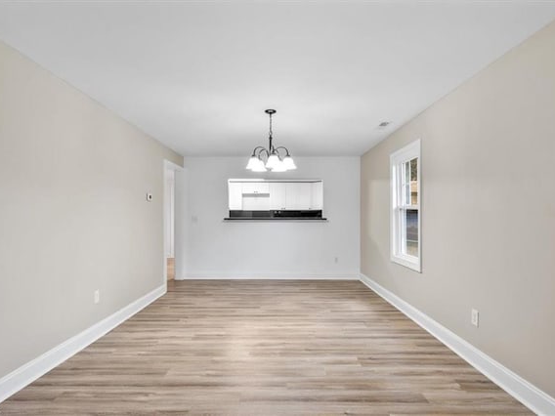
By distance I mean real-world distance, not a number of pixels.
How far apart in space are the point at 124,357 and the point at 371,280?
13.7 feet

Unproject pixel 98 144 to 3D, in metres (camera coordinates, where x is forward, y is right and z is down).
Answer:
(3.53, -1.81, -0.65)

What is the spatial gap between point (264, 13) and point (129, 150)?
287 centimetres

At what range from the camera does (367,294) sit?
5.51 m

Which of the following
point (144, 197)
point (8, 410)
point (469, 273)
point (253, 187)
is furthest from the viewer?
point (253, 187)

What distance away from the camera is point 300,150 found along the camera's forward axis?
6218 millimetres

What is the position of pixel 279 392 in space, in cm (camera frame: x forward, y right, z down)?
(246, 2, 128)

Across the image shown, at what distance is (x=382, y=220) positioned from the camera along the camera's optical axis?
548 centimetres

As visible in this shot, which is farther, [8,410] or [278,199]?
[278,199]

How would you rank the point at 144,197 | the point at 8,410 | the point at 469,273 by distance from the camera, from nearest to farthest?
the point at 8,410 < the point at 469,273 < the point at 144,197

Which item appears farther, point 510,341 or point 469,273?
point 469,273

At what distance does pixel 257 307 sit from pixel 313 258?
2306mm

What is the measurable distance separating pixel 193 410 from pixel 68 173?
218 cm

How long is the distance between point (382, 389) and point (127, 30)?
2.92 meters

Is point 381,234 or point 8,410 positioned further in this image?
point 381,234

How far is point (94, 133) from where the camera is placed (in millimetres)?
3464

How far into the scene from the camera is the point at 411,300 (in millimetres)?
4244

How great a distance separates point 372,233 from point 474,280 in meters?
3.03

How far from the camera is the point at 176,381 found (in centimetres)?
260

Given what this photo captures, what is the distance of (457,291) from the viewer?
3217 millimetres

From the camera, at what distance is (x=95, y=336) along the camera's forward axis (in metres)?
3.43

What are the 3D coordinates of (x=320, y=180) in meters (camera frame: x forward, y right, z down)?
(6.69, 0.82, -0.52)

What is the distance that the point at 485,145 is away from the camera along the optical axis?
9.25 feet
